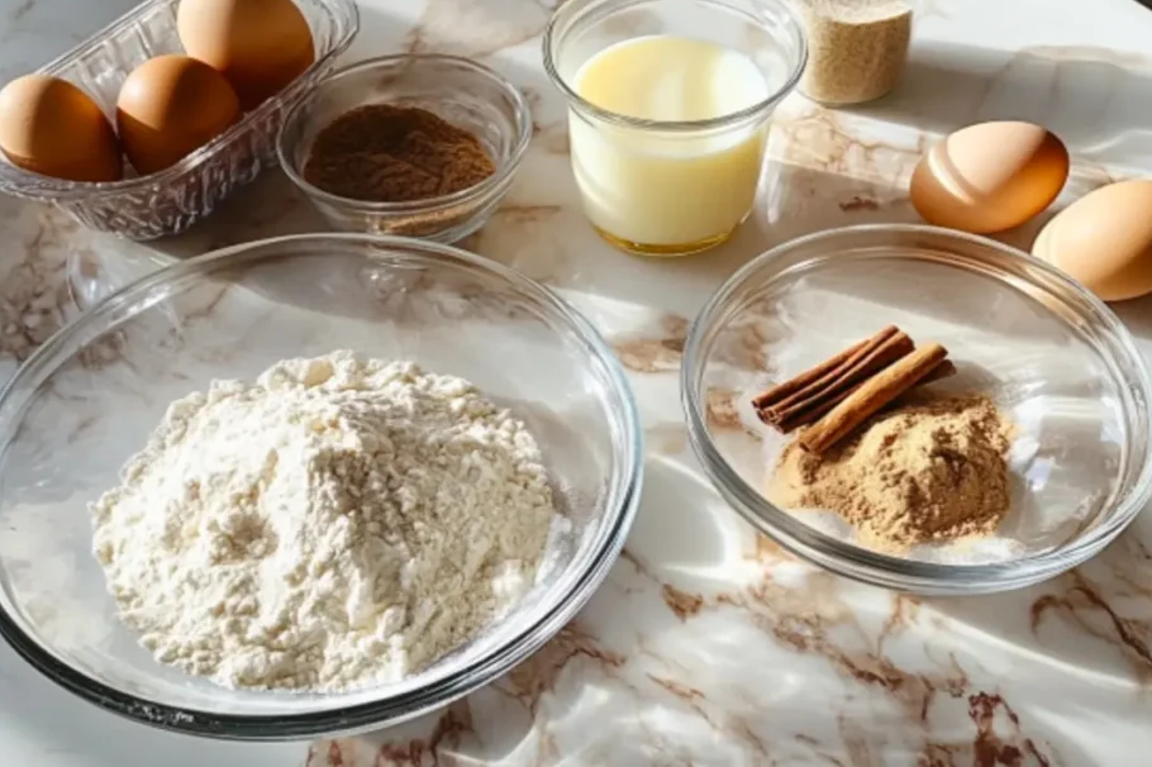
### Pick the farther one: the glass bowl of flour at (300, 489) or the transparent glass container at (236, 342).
transparent glass container

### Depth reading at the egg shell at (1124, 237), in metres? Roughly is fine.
0.60

